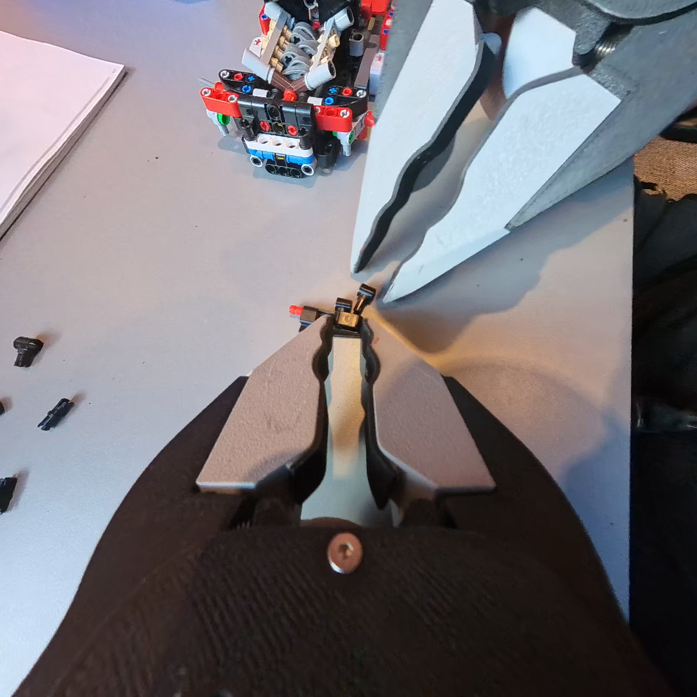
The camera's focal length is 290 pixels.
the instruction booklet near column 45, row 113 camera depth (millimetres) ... 196
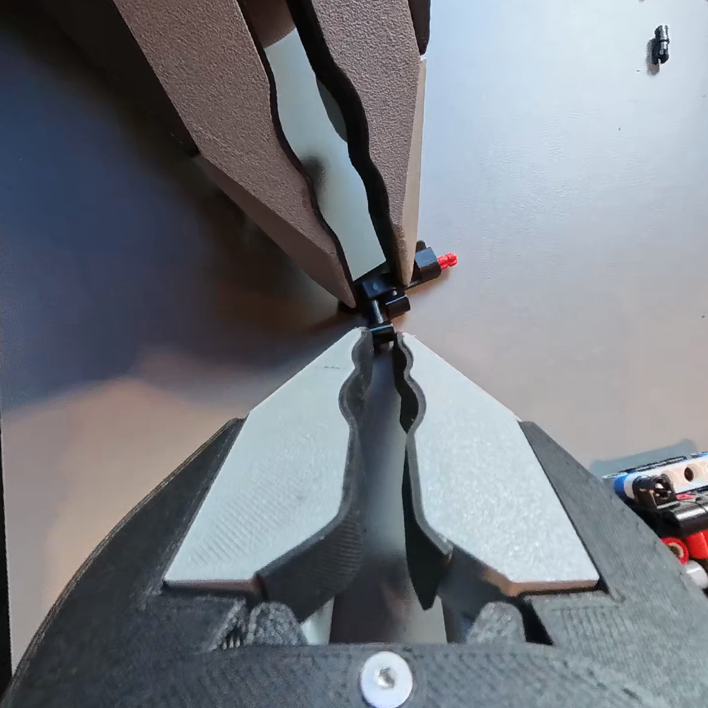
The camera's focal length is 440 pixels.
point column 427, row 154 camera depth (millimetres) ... 177
